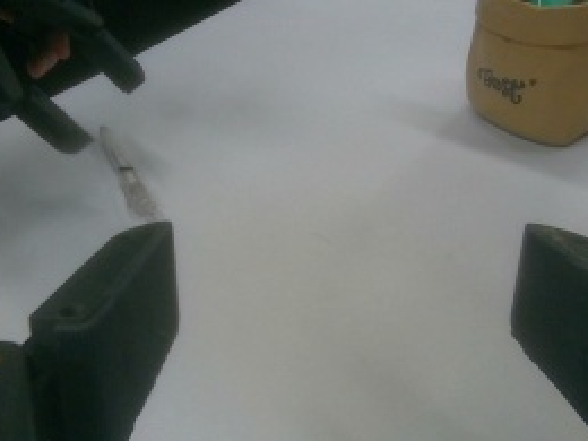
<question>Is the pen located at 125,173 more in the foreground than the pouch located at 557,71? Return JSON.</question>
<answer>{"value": false}</answer>
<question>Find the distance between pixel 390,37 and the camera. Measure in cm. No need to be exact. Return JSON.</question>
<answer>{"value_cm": 41}</answer>
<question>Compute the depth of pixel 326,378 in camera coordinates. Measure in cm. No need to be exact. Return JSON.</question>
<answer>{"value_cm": 20}</answer>
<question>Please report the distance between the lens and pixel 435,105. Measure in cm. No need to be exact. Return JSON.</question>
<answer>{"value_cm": 32}</answer>
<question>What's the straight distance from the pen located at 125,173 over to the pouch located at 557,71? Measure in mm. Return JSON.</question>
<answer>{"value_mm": 272}</answer>
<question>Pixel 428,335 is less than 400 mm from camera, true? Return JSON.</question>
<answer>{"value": true}</answer>
